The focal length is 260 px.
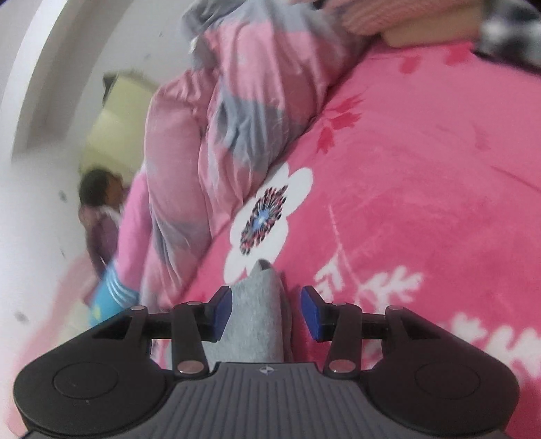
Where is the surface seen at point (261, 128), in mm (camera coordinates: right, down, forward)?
(-15, -165, 452)

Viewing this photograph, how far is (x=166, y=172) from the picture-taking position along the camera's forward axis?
1.899ft

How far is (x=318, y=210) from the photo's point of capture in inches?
11.34

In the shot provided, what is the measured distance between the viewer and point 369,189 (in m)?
0.23

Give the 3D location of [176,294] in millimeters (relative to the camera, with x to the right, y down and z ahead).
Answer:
(-246, 195, 630)

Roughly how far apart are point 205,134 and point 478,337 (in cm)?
64.8

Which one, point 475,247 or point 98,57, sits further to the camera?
point 98,57

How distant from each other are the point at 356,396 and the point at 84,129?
3294mm

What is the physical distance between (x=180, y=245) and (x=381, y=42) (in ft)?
2.04

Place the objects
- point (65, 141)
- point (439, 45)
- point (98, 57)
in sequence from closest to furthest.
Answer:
1. point (439, 45)
2. point (98, 57)
3. point (65, 141)

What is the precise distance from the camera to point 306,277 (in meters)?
0.24

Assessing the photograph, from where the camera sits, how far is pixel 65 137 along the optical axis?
2273 millimetres

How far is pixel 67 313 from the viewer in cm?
109.6

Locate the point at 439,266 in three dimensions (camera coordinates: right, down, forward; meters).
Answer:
(0.099, 0.026, 0.127)

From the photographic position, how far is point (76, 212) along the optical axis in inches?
69.43

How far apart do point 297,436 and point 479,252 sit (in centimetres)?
13.4

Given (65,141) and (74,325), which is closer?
(74,325)

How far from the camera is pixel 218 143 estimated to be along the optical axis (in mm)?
489

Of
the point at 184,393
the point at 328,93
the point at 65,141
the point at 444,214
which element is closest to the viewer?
the point at 184,393

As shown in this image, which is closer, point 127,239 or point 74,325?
point 127,239

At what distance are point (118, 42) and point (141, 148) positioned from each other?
4.304 ft

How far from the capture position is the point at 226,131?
48.8 centimetres

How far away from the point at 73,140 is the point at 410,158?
11.057 ft
